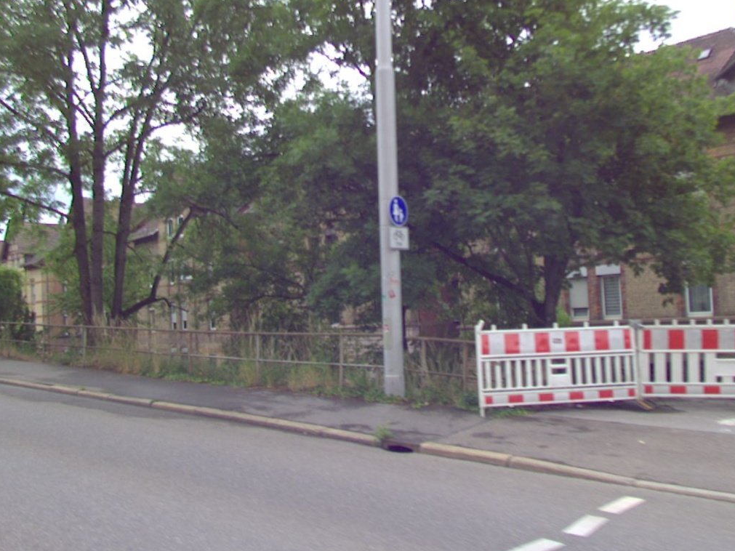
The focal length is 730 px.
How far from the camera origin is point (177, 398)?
1102cm

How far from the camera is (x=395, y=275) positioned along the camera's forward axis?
1177 cm

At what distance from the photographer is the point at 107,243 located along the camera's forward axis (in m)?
23.6

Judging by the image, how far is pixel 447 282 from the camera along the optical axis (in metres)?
12.7

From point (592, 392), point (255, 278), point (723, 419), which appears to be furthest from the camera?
point (255, 278)

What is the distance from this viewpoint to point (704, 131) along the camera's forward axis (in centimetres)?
1253

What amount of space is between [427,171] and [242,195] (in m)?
4.26

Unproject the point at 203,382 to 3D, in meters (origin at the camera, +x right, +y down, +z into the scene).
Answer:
(-2.91, 1.85, 12.79)

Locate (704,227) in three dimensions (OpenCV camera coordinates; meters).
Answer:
(5.50, -0.75, 11.90)

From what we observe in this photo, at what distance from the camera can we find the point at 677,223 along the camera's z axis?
1200cm

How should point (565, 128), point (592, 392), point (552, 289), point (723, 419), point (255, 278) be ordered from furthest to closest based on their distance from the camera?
point (255, 278) → point (552, 289) → point (565, 128) → point (592, 392) → point (723, 419)

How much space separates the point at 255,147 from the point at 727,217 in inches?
354

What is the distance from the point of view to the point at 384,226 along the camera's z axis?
1018 centimetres

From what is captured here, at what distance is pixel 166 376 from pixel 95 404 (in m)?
3.10

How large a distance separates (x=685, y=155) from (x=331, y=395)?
7516mm

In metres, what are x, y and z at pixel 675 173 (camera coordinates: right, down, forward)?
(5.19, -1.67, 12.35)

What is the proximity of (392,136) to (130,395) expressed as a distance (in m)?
5.70

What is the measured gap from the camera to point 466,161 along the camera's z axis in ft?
40.9

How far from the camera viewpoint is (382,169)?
40.3 ft

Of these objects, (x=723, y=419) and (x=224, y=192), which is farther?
(x=224, y=192)

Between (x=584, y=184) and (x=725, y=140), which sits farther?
(x=725, y=140)

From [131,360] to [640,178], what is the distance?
35.7ft

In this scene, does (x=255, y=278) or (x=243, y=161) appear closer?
(x=243, y=161)
